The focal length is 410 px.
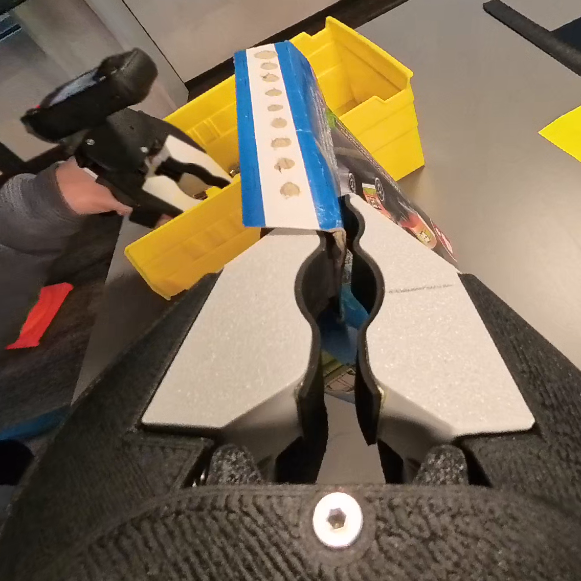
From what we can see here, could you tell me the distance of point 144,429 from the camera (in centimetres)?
7.2

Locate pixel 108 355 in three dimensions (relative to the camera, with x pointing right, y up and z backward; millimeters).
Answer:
(-180, -60, -463)

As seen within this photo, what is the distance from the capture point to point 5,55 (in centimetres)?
251.1

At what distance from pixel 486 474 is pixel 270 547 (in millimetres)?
31

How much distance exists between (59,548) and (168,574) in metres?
0.017

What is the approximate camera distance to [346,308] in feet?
0.472

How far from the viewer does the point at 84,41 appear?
2325 millimetres

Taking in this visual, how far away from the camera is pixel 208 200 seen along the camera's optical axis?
1.112 feet

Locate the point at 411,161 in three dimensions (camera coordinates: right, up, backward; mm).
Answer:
(120, 128, -374)

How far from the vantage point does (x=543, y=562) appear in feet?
0.157

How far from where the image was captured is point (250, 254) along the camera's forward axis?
10.5cm

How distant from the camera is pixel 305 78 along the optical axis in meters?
0.159

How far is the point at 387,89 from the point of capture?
0.375 metres

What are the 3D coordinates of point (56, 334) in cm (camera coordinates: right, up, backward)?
(-92.2, -14.8, -184.5)
